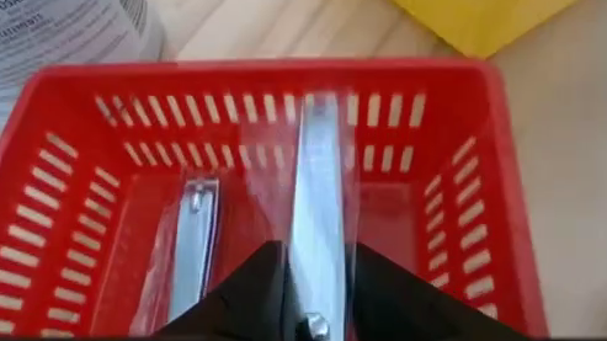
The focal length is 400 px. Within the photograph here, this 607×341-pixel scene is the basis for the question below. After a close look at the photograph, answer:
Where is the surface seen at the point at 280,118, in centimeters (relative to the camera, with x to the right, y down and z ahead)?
(-0.8, -1.7, 13.5)

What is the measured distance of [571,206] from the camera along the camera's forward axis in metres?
0.156

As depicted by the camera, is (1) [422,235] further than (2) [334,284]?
Yes

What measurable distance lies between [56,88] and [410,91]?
0.116 meters

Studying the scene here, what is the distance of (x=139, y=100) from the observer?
135 mm

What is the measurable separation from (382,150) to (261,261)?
0.074 m

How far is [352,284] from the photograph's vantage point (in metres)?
0.094

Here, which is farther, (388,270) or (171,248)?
(171,248)

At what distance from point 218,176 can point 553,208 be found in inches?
5.14

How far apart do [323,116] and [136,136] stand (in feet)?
0.247

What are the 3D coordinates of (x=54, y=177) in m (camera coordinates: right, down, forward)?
(-0.087, 0.002, 0.134)

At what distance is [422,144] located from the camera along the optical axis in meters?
0.141

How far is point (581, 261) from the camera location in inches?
5.72

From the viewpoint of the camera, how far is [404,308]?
6.9 centimetres

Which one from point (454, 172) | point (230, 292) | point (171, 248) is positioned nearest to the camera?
point (230, 292)

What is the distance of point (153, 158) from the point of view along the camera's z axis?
0.161 metres

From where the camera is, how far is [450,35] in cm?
18.8

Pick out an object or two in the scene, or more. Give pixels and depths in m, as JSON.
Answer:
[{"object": "red bin", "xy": [43, 190], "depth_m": 0.128}]
